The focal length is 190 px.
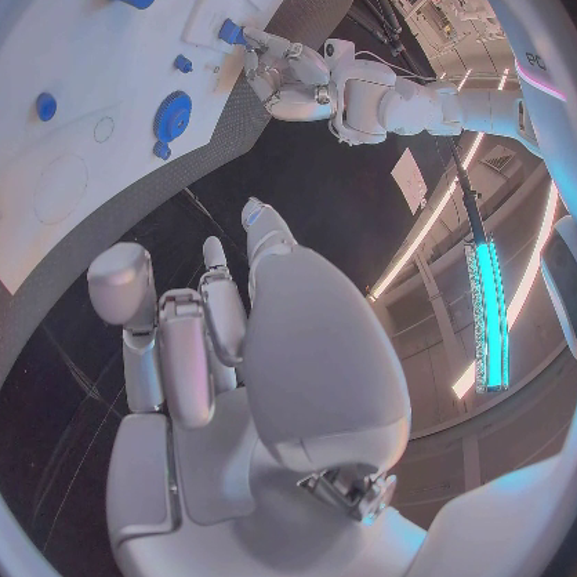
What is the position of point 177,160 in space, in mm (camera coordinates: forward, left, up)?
(270, 202, 189)

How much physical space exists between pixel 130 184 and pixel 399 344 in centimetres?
342.7

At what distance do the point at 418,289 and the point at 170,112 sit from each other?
10.461ft

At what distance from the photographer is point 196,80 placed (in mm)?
165

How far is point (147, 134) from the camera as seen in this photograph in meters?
0.153

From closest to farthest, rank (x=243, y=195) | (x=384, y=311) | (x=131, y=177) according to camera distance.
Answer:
(x=131, y=177), (x=243, y=195), (x=384, y=311)

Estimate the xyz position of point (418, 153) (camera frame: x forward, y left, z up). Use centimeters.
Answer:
(96.1, -90.1, 69.9)

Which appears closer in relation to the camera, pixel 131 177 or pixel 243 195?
pixel 131 177

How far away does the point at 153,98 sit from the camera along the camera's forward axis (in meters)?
0.126

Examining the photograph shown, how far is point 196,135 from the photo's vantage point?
0.270m

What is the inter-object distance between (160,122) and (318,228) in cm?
98.3

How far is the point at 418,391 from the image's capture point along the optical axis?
239.5 centimetres

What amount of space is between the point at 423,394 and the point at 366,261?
7.992 ft

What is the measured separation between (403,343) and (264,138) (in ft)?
10.076

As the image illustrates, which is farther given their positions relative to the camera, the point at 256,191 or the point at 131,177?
the point at 256,191

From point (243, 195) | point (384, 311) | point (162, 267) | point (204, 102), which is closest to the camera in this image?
point (204, 102)

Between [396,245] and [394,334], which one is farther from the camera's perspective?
[394,334]

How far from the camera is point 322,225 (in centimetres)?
106.7

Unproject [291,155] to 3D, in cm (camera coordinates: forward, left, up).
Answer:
(90.1, -2.9, 57.2)

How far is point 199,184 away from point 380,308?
2624mm

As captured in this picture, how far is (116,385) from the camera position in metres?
0.460

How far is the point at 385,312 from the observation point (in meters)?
2.614

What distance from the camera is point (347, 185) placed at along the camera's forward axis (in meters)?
0.995
